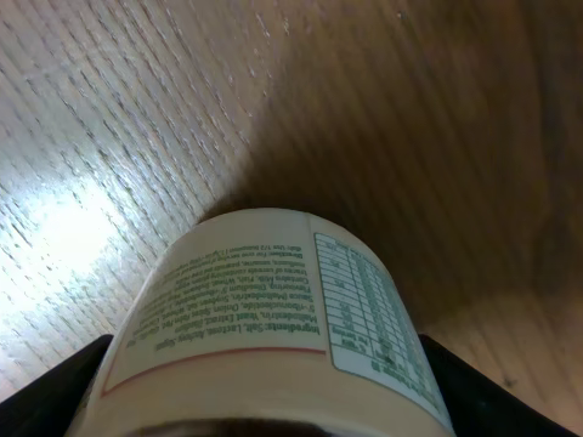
what depth is the spot at pixel <162, 198> at
Options: 4.1 inches | 5.8 inches
4.1 inches
Which would the camera see as farther away: the spot at pixel <188, 298> or the spot at pixel <503, 350>?
Options: the spot at pixel <188, 298> | the spot at pixel <503, 350>
the spot at pixel <503, 350>
Depth-wise, the spot at pixel <190, 140> or the spot at pixel <61, 306>: which comes first?
Options: the spot at pixel <61, 306> | the spot at pixel <190, 140>
the spot at pixel <190, 140>
depth from camera for the spot at pixel <345, 181>
Options: 1.0 inches | 4.0 inches | 2.0 inches | 7.9 inches
4.0 inches
What distance separates the spot at pixel <503, 350> from the spot at pixel <162, 198>?
Options: 2.6 inches | 4.3 inches
4.3 inches
I'd like to know the distance between the spot at pixel <188, 298> and the spot at pixel <190, 140>.
Options: 0.8 inches | 1.7 inches
1.7 inches
Where along the depth axis is the spot at pixel <385, 233>, counting from the camera?
Options: 4.2 inches | 9.3 inches
4.2 inches
